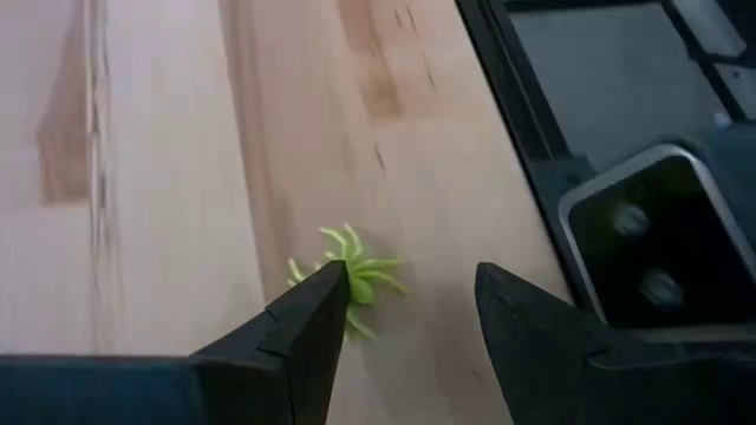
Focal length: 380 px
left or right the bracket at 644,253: Right
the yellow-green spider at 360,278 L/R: Left
